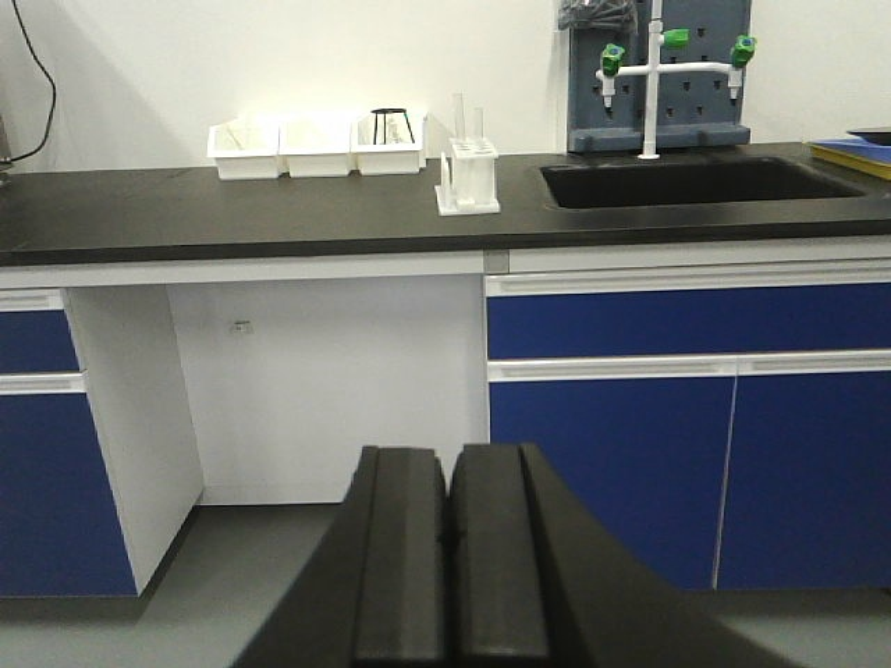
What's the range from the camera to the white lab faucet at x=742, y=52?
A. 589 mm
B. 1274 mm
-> B
